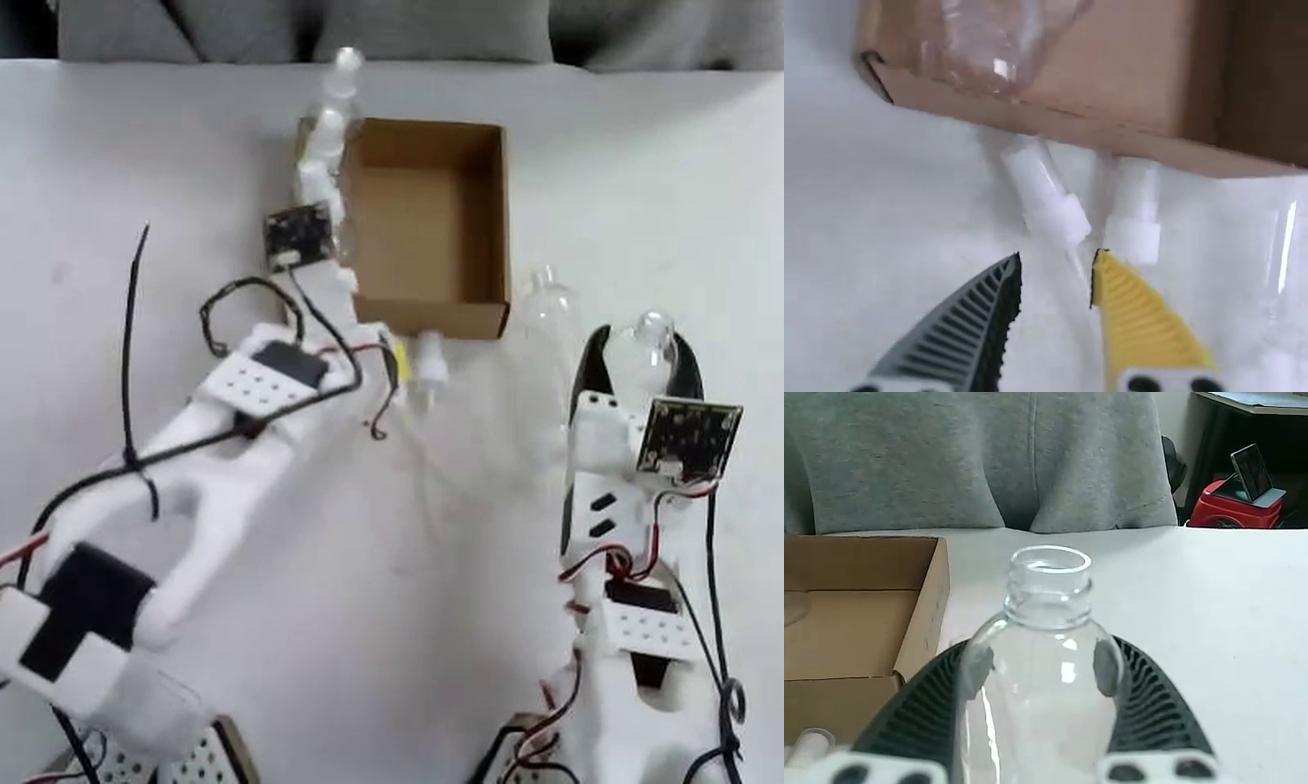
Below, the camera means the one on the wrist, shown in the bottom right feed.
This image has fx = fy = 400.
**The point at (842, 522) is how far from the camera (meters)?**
The depth is 0.50 m.

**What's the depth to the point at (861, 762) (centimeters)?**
About 8 cm.

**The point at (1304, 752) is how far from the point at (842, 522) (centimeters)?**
Around 53 cm, point to point.

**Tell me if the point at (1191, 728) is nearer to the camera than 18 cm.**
Yes.

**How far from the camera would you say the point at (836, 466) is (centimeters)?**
Somewhere near 45 cm.

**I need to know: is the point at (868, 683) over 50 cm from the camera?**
No.

